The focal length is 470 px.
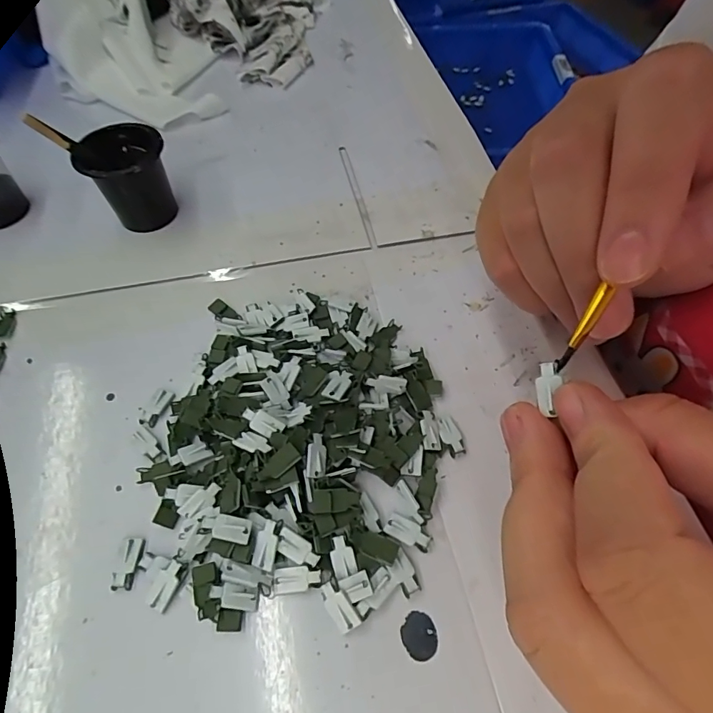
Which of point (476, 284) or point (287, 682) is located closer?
point (287, 682)

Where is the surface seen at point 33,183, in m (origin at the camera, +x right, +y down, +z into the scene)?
(-0.162, -0.087, 0.235)

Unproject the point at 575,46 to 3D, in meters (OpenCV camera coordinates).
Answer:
(0.525, -0.742, 1.119)

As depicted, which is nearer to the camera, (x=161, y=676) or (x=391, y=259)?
(x=161, y=676)

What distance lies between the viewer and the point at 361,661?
5.04 inches

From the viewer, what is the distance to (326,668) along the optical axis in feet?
0.418

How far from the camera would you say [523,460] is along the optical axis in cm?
11.1

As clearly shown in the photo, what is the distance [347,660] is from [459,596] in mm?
36

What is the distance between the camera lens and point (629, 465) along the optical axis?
9.1cm

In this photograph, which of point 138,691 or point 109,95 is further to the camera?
point 109,95

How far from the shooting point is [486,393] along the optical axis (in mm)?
174

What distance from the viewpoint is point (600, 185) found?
0.377 ft

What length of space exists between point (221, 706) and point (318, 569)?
0.041m

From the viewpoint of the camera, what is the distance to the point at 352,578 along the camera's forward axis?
0.134 meters

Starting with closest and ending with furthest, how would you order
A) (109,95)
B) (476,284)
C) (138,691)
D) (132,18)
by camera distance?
(138,691), (476,284), (109,95), (132,18)

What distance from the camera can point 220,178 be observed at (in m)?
0.248

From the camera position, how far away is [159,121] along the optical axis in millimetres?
276

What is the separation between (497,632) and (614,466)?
6.9 centimetres

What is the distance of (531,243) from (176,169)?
192 mm

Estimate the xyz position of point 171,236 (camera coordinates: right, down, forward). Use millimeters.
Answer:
(-88, -57, 221)

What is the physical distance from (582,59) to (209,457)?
1.344 meters

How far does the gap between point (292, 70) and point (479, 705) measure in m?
0.336

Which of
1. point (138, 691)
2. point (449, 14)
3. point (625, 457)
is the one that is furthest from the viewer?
point (449, 14)
